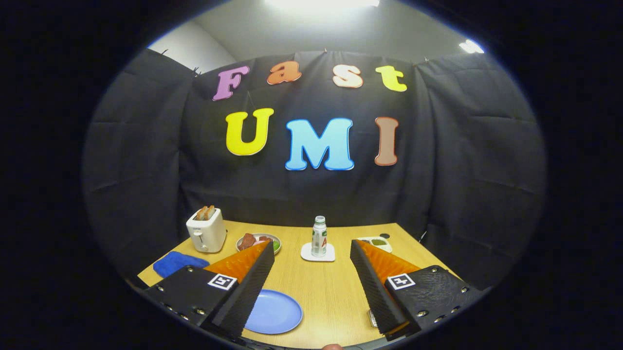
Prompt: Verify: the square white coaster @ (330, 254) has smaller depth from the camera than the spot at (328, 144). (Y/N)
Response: Y

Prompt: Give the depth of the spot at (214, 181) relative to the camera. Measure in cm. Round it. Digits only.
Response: 87

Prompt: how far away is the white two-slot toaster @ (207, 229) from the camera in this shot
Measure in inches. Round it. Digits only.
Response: 20

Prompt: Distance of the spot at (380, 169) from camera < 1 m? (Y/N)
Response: Y

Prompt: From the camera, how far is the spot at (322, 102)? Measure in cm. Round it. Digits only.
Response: 76

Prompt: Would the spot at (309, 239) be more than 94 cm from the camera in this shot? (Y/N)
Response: N

